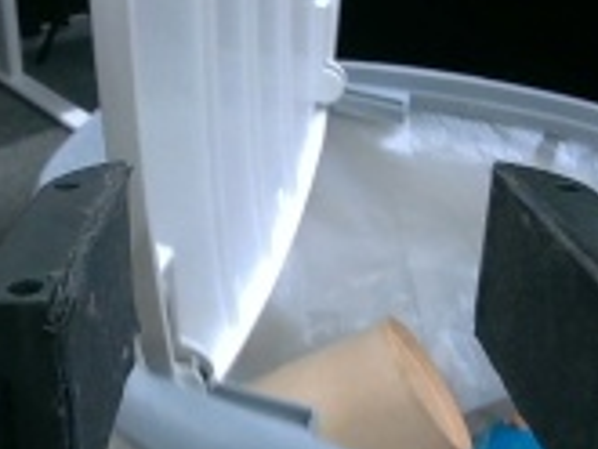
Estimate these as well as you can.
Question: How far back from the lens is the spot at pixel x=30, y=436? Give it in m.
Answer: roughly 0.076 m

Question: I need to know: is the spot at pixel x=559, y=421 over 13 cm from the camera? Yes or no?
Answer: no

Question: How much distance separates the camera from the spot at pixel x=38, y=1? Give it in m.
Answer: roughly 2.245 m

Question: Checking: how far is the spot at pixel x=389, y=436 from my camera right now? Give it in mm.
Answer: roughly 253 mm

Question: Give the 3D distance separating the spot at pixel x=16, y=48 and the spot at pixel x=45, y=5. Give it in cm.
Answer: roughly 26.5 cm

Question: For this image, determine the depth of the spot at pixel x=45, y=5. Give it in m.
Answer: roughly 2.267 m

